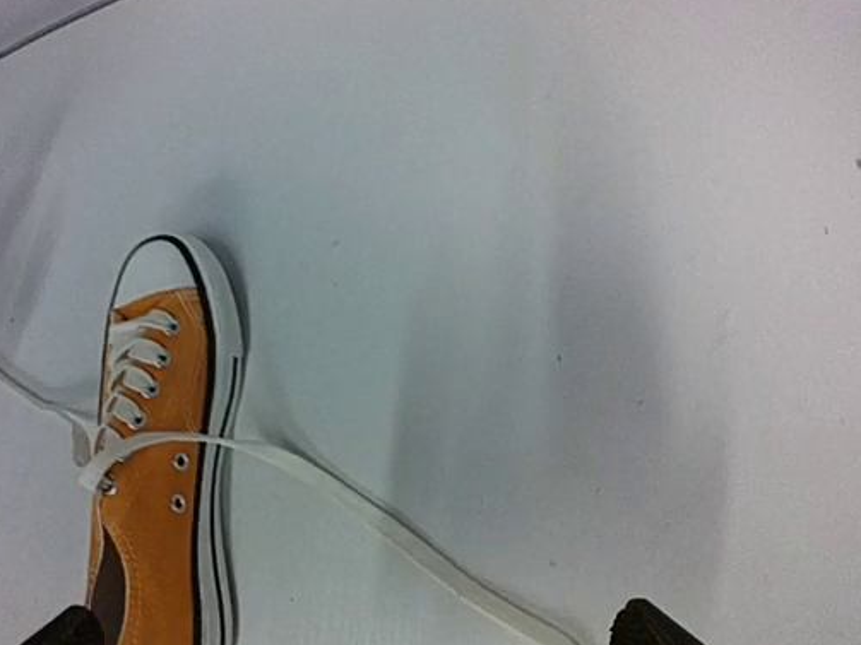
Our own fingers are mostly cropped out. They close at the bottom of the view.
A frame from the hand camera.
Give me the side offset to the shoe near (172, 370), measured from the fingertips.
left 92mm
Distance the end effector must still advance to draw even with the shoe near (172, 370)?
178mm
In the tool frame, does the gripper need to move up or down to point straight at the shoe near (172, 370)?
down
